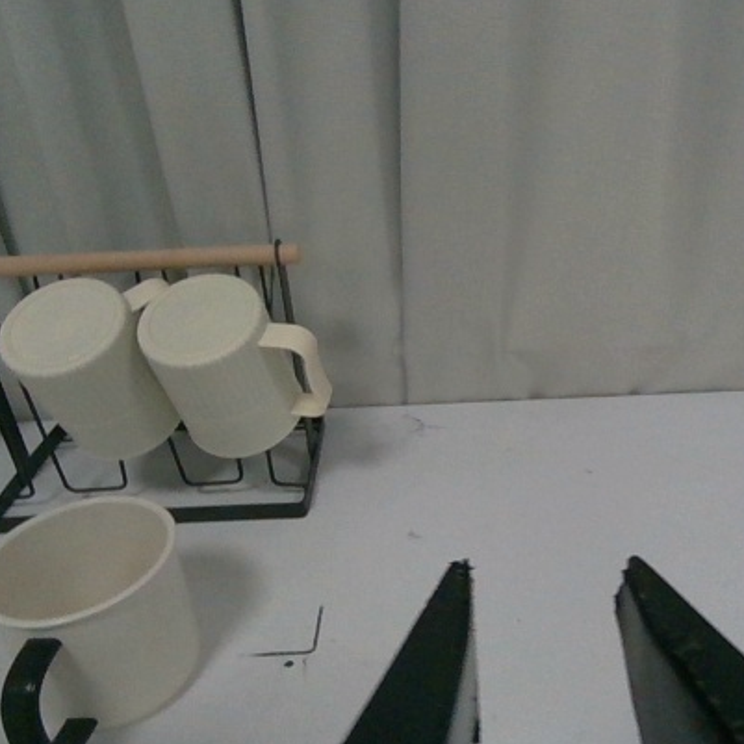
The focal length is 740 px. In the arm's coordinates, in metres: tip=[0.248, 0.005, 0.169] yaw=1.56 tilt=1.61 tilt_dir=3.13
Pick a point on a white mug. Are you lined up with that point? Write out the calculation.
White mug: at (67, 338)
Where the gripper would land if it went straight down: below the image
Gap right in the image ≈ -0.238 m
Gap up in the image ≈ 0.317 m
Image right, in the arm's axes = (cos(yaw), sin(yaw)) = (cos(1.56), sin(1.56)) = (0.011, 1.000)
Image up, in the arm's axes = (-sin(yaw), cos(yaw)) = (-1.000, 0.011)
Move = gap right × image right + gap up × image up = -0.238 × (0.011, 1.000) + 0.317 × (-1.000, 0.011) = (-0.320, -0.235) m
Target = tip + move = (0.248, 0.005) + (-0.320, -0.235) = (-0.072, -0.230) m
Distance to move = √((-0.320)² + (-0.235)²) = 0.397 m
Lined up (within 0.02 m)? 0.397 ≥ 0.02, so no
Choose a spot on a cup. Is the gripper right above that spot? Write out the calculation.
Cup: at (84, 589)
Where the gripper would land if it went straight down: below the image
Gap right in the image ≈ -0.226 m
Gap up in the image ≈ 0.242 m
Image right, in the arm's axes = (cos(yaw), sin(yaw)) = (cos(1.56), sin(1.56)) = (0.011, 1.000)
Image up, in the arm's axes = (-sin(yaw), cos(yaw)) = (-1.000, 0.011)
Move = gap right × image right + gap up × image up = -0.226 × (0.011, 1.000) + 0.242 × (-1.000, 0.011) = (-0.244, -0.223) m
Target = tip + move = (0.248, 0.005) + (-0.244, -0.223) = (0.004, -0.218) m
Distance to move = √((-0.244)² + (-0.223)²) = 0.331 m
Lined up (within 0.02 m)? 0.331 ≥ 0.02, so no
